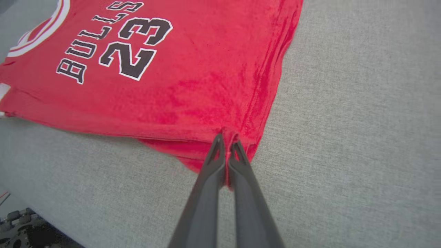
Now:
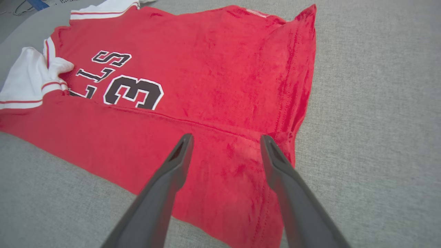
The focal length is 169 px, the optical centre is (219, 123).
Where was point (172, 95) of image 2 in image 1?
[180, 29]
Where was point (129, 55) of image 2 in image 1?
[141, 3]
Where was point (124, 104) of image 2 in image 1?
[136, 38]
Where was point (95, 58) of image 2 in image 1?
[109, 6]
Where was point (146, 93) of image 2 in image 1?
[157, 27]
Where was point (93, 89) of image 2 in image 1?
[109, 28]
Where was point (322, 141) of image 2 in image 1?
[305, 59]
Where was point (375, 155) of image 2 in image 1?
[347, 69]
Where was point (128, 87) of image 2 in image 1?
[141, 25]
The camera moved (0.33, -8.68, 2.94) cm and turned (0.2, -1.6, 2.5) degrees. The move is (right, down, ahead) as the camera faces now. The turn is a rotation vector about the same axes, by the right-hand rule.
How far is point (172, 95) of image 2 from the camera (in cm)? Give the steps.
In image 1: (180, 29)
Lens distortion: small
Without the rotation = (180, 29) rotated by (-0.2, 1.6, -2.5) degrees = (181, 32)
Parallax in y = 32 - 95 = -63 px
Pixels from centre = 32 - 123 = -91 px
Depth = (focal length * move down - pixels from centre * move ahead) / parallax = (169 * (-8.68) - (-91) * 2.94) / (-63) = (-1466.92 - (-267.54)) / (-63) = -1199.38 / (-63) = 19.0 cm
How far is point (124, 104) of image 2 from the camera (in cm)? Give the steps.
In image 1: (136, 38)
Lens distortion: small
Without the rotation = (136, 38) rotated by (-0.2, 1.6, -2.5) degrees = (138, 43)
Parallax in y = 43 - 104 = -61 px
Pixels from centre = 43 - 123 = -80 px
Depth = (focal length * move down - pixels from centre * move ahead) / parallax = (169 * (-8.68) - (-80) * 2.94) / (-61) = (-1466.92 - (-235.2)) / (-61) = -1231.72 / (-61) = 20.2 cm
